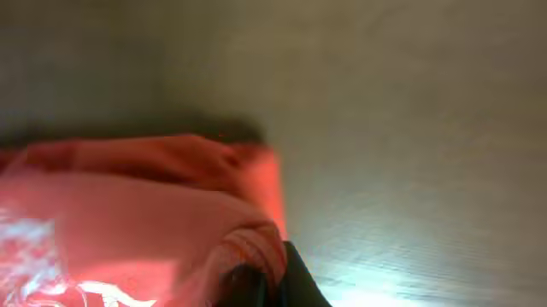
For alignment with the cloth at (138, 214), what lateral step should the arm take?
left 3.1 inches
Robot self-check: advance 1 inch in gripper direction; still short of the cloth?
yes
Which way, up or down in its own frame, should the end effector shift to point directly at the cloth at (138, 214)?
down
